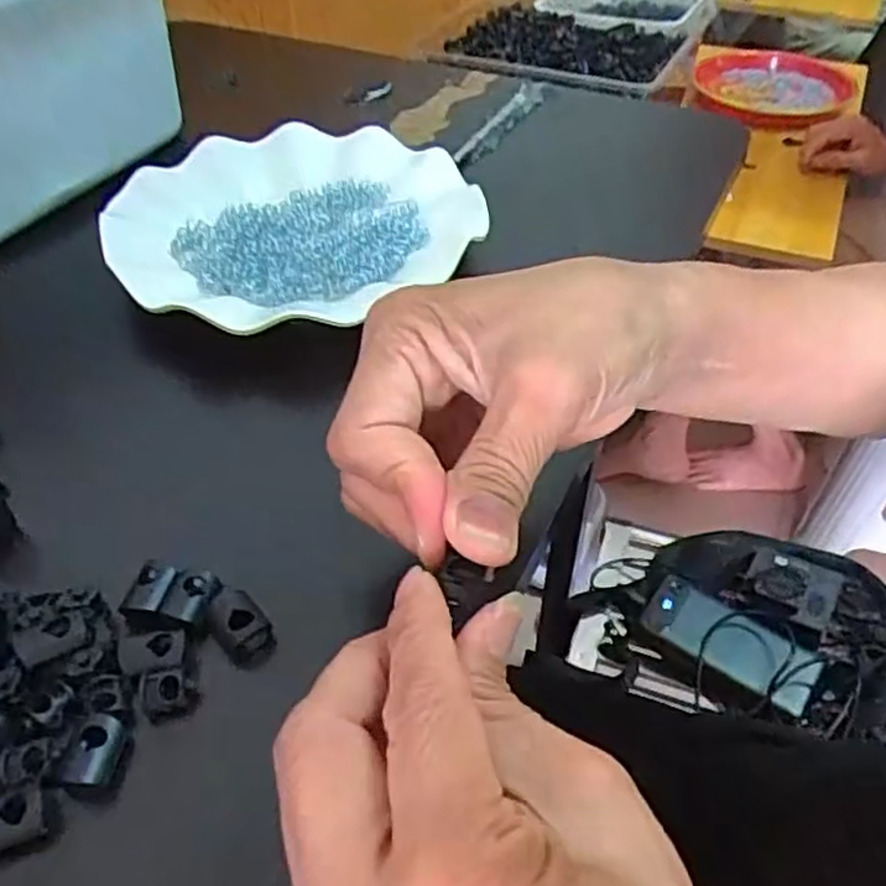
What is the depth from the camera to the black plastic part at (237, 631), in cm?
25.7
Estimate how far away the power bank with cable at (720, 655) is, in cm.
70.7
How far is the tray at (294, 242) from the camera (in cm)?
41.3
